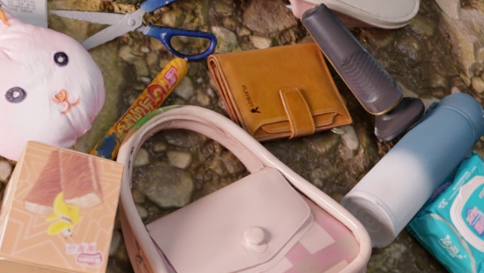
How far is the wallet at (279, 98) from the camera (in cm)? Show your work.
Edge pixels: (208, 58), (352, 121)
Real size ≈ 16.2 cm
Apparent size = sqrt((352 - 208)^2 + (121 - 58)^2) = 157 px
Focal length ≈ 800 px
Depth = focal length * real size / apparent size = 800 * 16.2 / 157 = 82.5 cm
